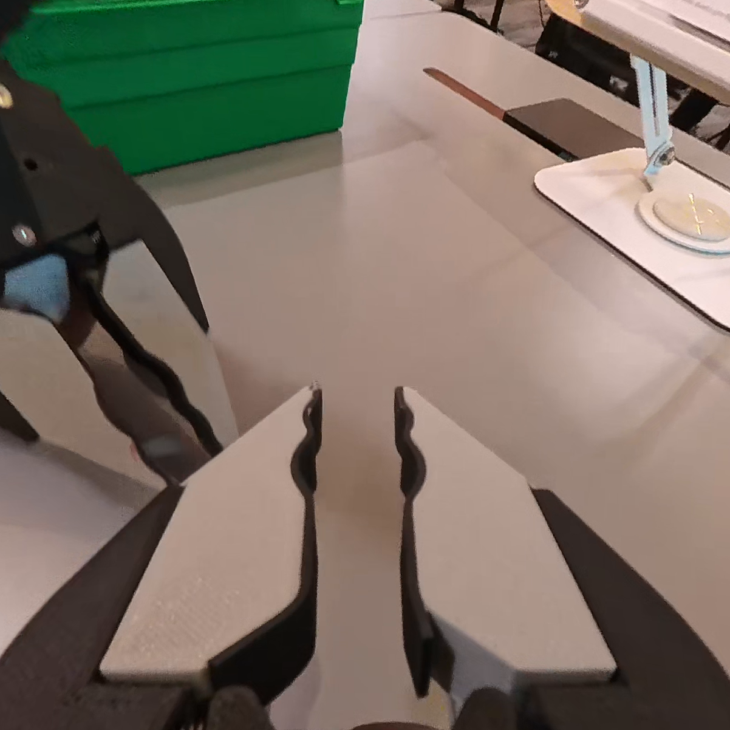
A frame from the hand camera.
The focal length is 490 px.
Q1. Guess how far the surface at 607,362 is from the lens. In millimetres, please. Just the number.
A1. 307

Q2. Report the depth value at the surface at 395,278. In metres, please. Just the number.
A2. 0.342

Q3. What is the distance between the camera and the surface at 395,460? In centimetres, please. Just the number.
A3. 24.1

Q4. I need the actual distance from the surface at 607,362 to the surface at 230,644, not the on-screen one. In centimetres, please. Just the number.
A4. 30.0

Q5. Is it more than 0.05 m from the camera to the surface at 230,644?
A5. Yes.

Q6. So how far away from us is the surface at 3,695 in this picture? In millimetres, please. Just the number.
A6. 54

